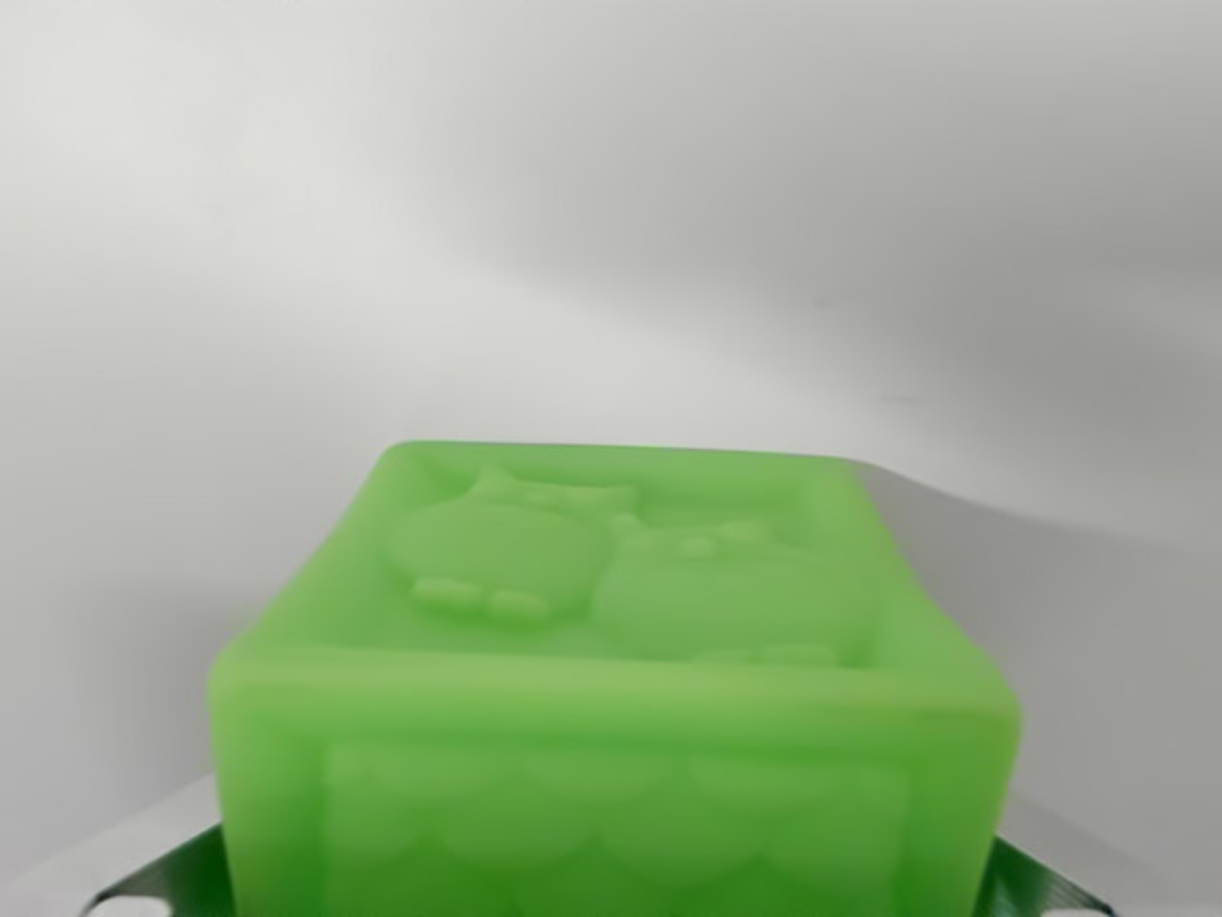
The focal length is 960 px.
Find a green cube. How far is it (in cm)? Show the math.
Pixel: (562, 679)
Opposite edges: (212, 680), (1003, 680)
Size in pixels = 1003 - 212 = 791 px
Actual size ~ 5.5 cm
Depth = focal length * actual size / size in pixels = 960 * 5.5 / 791 = 6.7 cm
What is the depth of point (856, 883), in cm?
7.4
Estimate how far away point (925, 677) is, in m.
0.069
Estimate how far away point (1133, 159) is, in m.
0.102
